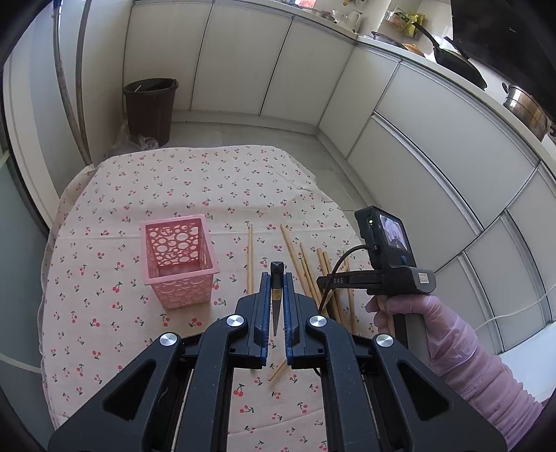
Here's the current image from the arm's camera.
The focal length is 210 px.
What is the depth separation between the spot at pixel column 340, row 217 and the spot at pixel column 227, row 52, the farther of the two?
29.2 centimeters.

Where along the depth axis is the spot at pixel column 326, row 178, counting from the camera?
106.2 centimeters.

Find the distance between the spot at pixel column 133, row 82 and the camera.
63.5 centimeters.

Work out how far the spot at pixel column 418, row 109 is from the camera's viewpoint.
62.2 centimeters.

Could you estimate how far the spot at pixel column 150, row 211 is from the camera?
32.4 centimeters.

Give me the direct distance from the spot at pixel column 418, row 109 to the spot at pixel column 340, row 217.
63.4 centimeters.

